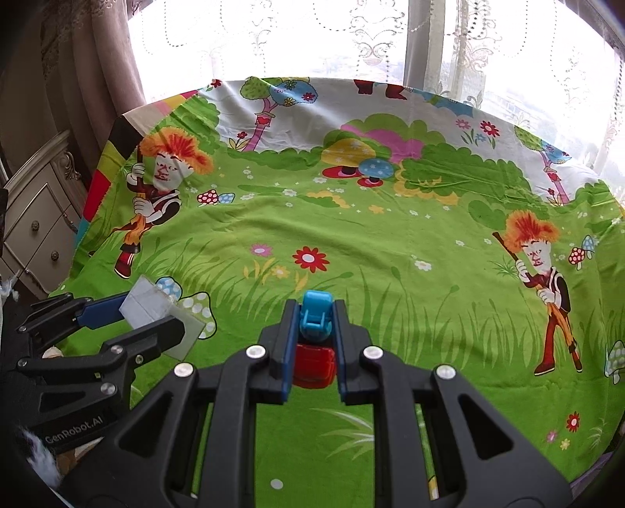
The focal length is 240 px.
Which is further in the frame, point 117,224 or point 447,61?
point 447,61

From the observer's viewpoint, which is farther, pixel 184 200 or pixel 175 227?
pixel 184 200

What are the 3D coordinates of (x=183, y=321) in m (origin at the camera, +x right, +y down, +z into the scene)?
(-0.080, 0.047, 0.124)

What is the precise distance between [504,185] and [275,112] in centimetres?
43.6

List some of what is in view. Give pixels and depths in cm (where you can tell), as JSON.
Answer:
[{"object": "blue cab", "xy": [315, 319], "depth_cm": 12.1}, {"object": "cream drawer cabinet", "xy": [35, 223]}]

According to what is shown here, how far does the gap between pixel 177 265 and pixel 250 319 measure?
0.385ft

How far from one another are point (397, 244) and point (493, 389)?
0.197 m

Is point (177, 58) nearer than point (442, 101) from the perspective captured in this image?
No

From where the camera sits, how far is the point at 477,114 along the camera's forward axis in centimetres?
34.5

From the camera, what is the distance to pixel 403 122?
14.64 inches

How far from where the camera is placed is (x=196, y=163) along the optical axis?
342 mm

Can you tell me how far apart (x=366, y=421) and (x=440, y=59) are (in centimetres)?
57.1

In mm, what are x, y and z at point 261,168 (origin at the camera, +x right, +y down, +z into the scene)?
(-89, -123, 374)

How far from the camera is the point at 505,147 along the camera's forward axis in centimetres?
32.5

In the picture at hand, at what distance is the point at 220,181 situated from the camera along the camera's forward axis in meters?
0.355

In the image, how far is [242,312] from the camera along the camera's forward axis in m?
0.215

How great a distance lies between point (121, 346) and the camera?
78 millimetres

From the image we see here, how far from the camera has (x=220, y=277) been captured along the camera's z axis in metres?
0.239
